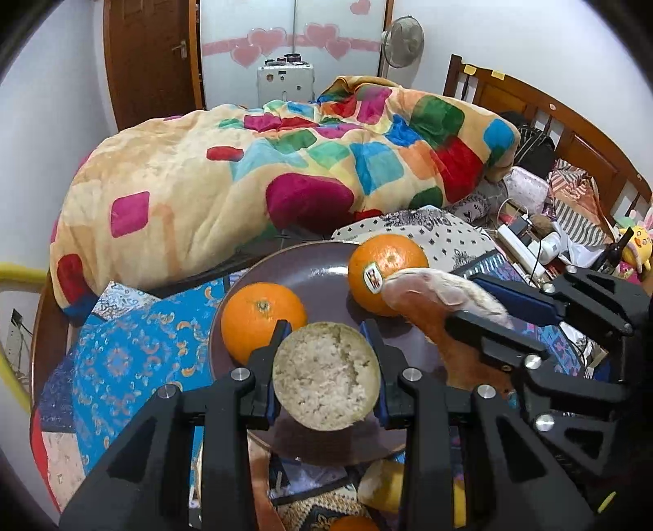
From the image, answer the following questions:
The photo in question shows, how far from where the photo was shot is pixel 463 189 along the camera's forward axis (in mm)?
524

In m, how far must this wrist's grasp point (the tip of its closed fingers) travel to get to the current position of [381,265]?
0.069

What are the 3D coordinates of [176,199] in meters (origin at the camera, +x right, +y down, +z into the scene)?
(-0.260, -0.110, 0.366)

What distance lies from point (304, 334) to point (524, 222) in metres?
0.759

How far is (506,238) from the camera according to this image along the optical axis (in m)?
0.556

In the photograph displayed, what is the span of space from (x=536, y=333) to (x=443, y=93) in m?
1.735

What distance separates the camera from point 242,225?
36.4 centimetres

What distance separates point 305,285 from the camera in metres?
0.225

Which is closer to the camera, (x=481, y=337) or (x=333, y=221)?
(x=481, y=337)

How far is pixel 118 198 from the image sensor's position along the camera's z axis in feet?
1.138

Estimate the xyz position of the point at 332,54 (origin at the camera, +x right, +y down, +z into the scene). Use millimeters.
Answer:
(42, -1613, 1445)

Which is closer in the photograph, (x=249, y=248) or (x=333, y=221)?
(x=249, y=248)

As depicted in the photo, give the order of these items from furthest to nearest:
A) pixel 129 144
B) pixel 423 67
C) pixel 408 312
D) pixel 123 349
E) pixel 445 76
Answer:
pixel 423 67, pixel 445 76, pixel 129 144, pixel 123 349, pixel 408 312

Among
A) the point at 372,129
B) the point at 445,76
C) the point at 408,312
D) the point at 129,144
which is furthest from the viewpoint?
the point at 445,76

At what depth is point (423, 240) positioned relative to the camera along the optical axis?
271mm

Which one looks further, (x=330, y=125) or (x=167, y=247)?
(x=330, y=125)

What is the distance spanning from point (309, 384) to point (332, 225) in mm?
389

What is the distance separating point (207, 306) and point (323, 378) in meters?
0.184

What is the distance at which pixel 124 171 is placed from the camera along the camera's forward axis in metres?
0.378

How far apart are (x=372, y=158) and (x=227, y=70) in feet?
5.267

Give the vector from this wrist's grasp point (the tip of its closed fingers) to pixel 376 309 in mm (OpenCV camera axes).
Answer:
(37, 0, 56)

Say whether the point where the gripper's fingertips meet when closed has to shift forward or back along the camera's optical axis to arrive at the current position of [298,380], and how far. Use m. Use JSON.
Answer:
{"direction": "back", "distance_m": 0.064}

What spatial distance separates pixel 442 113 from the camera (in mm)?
531

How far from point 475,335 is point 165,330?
238 mm

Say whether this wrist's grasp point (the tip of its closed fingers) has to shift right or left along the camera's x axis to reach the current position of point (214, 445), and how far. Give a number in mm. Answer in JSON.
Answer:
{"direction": "left", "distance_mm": 28}

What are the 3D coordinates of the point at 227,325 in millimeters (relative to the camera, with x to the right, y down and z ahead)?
(-67, 41, 155)

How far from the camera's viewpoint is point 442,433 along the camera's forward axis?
0.162 ft
